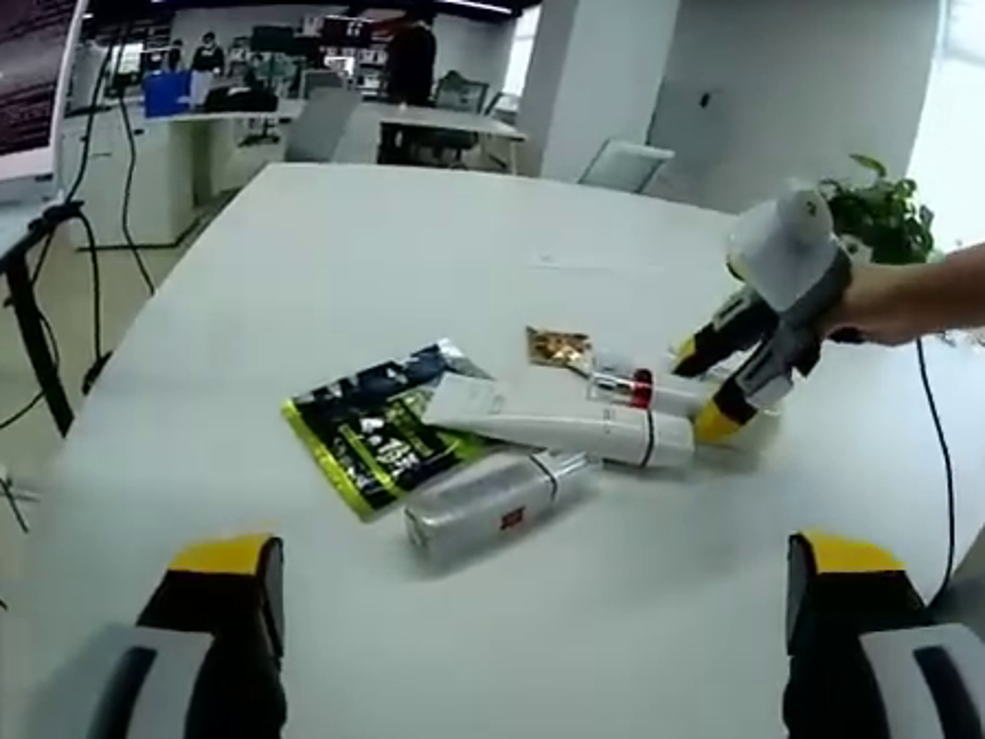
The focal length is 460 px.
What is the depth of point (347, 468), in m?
0.261
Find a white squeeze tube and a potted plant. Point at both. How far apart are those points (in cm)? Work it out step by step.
White squeeze tube: at (604, 430), depth ≈ 30.5 cm
Potted plant: at (882, 224), depth ≈ 80.7 cm
Gap across the image ≈ 79.7 cm
Depth gap = 80.7 - 30.5 = 50.2 cm
Distance = √(gap across the image² + depth gap²) = √(79.7² + 50.2²) = 94.2 cm
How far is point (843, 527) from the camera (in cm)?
28.4
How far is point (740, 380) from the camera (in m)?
0.308
